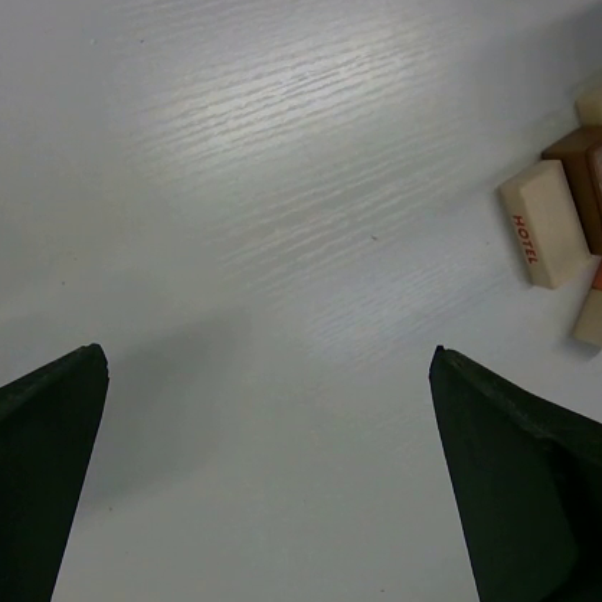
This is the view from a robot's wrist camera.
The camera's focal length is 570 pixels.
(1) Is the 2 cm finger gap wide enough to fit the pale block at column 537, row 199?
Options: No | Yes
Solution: No
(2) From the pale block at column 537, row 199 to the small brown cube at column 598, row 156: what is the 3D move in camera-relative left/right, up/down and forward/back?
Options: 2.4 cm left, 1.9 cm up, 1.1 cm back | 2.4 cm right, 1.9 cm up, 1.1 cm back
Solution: 2.4 cm right, 1.9 cm up, 1.1 cm back
